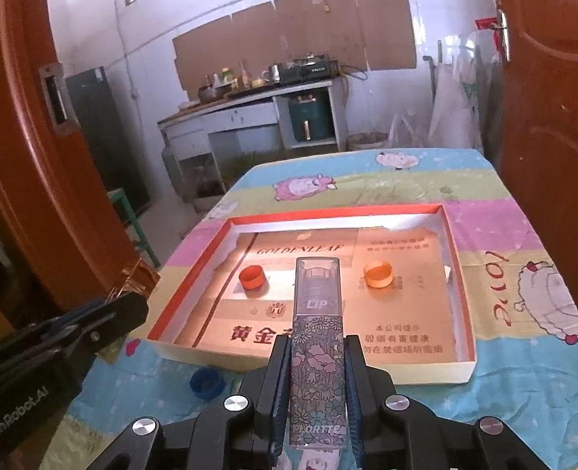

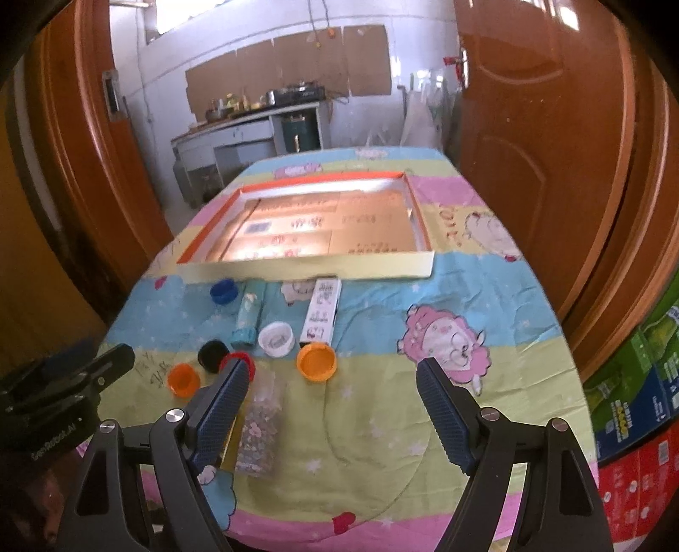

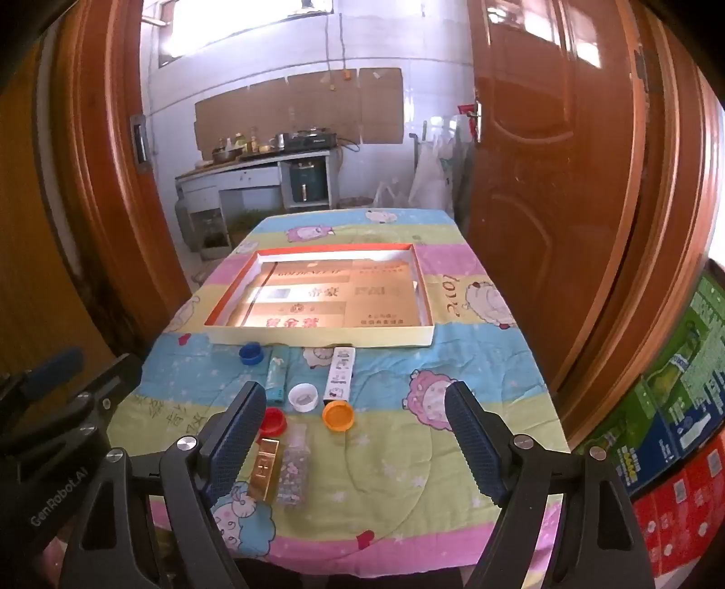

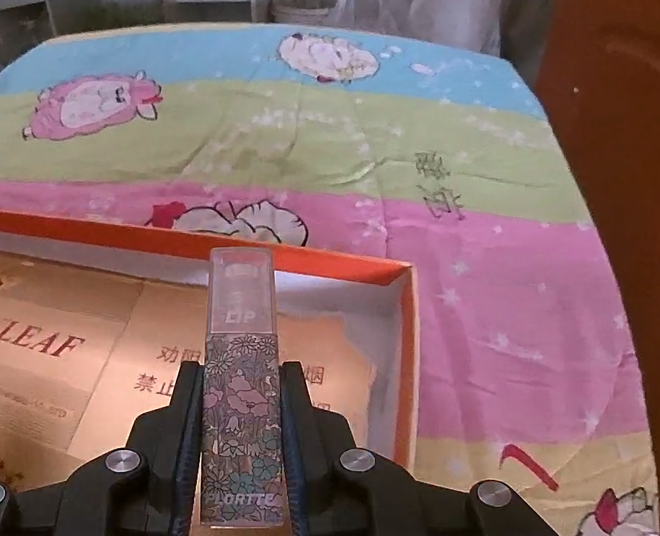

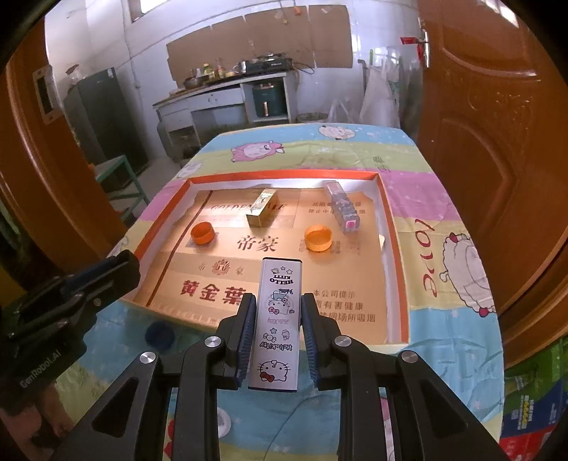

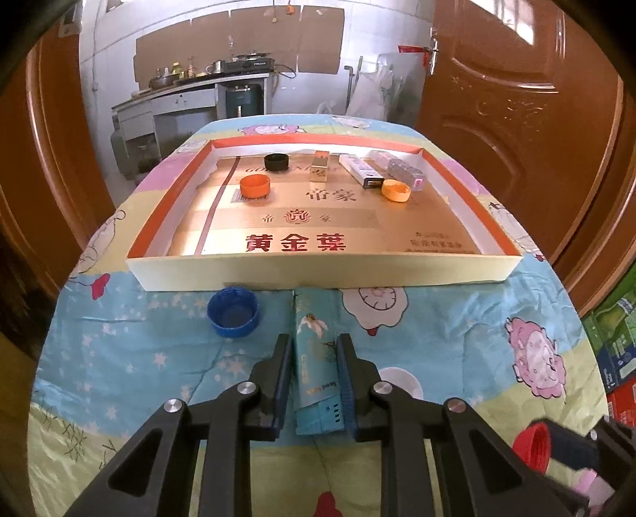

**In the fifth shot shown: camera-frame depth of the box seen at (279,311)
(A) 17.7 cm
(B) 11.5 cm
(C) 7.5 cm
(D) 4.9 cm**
(B)

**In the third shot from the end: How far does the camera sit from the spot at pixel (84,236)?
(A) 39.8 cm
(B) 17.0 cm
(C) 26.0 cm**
(B)

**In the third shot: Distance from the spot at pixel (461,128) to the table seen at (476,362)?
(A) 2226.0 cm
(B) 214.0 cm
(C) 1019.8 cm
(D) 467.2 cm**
(B)

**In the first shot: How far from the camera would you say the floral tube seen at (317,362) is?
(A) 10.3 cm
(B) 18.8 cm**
(A)

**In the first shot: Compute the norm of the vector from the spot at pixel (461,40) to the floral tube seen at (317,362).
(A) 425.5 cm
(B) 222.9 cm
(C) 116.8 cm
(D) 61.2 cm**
(B)

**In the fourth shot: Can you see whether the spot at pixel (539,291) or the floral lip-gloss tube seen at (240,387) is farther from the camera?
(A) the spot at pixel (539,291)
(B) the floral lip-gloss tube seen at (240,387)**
(A)

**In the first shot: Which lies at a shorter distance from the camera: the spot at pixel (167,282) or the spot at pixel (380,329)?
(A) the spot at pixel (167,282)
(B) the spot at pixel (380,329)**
(B)

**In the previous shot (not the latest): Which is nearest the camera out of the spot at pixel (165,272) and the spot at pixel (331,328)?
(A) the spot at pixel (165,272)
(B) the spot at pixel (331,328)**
(B)

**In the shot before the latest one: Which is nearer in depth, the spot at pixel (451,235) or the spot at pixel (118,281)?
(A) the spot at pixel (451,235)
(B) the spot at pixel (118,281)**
(B)

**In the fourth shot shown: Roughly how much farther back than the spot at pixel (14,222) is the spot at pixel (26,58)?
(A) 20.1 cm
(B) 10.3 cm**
(A)

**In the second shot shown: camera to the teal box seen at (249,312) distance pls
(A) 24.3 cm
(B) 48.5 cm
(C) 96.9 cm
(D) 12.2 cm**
(A)

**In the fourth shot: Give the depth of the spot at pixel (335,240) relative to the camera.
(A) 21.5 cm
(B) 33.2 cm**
(A)

